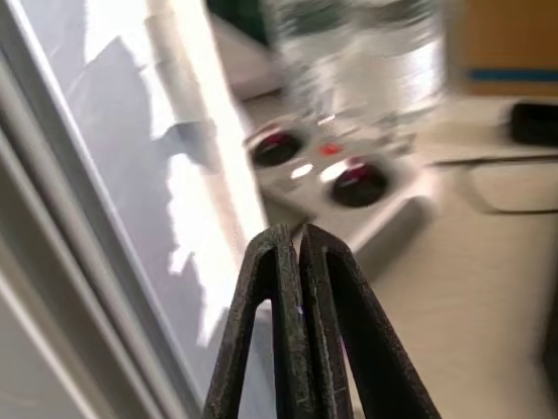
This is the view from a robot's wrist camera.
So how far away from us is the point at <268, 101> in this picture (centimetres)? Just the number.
71.9
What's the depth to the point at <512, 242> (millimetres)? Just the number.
492
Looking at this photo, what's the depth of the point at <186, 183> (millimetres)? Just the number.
221
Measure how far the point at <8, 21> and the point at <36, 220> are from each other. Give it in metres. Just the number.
0.058
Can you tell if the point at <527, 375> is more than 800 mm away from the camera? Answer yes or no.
No.
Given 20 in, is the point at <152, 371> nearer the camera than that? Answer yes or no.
Yes.
